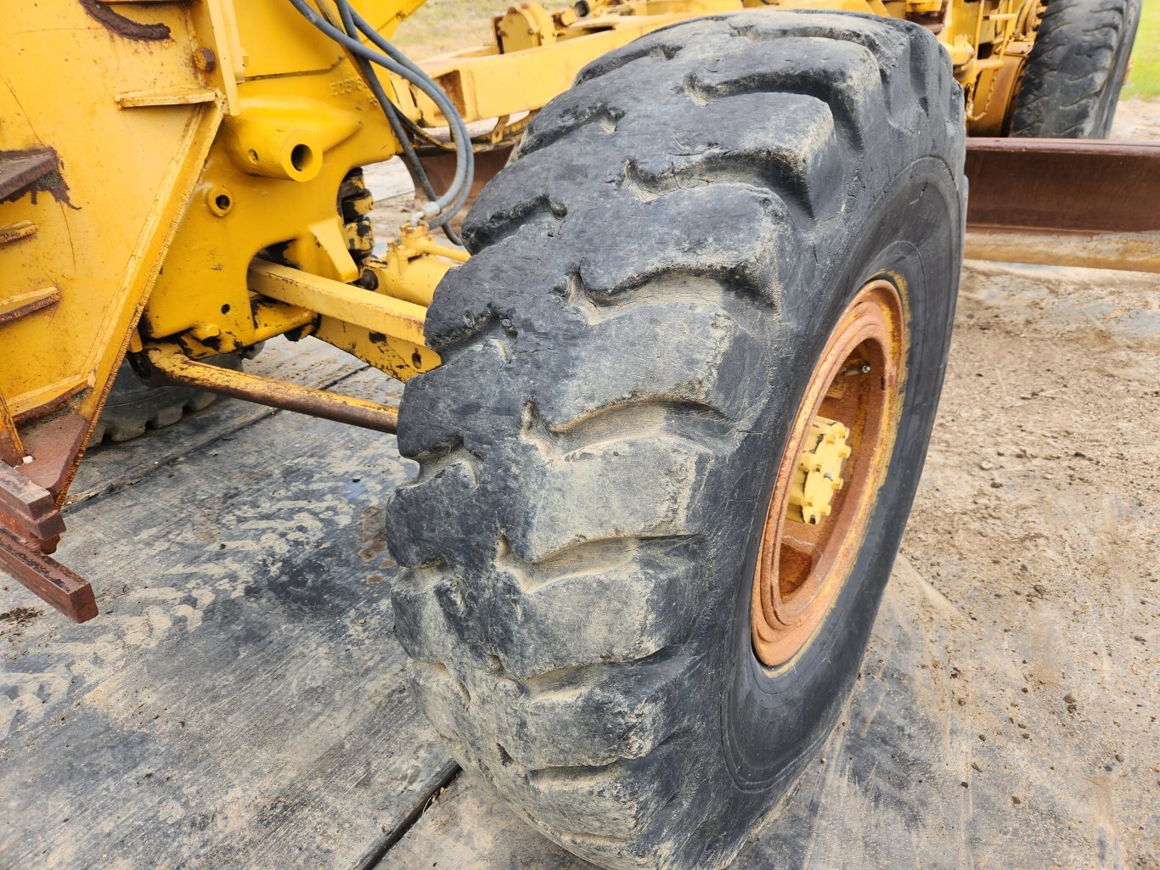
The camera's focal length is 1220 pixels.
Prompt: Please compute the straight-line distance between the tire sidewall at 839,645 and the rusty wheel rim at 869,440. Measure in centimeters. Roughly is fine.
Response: 38

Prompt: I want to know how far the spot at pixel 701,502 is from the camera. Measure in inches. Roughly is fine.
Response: 62

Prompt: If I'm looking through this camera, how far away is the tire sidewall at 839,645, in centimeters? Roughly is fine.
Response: 216

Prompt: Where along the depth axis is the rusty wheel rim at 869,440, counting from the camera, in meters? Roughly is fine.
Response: 2.26

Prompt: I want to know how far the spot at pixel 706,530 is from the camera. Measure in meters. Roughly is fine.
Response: 1.59

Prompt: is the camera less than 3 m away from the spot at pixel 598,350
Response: yes

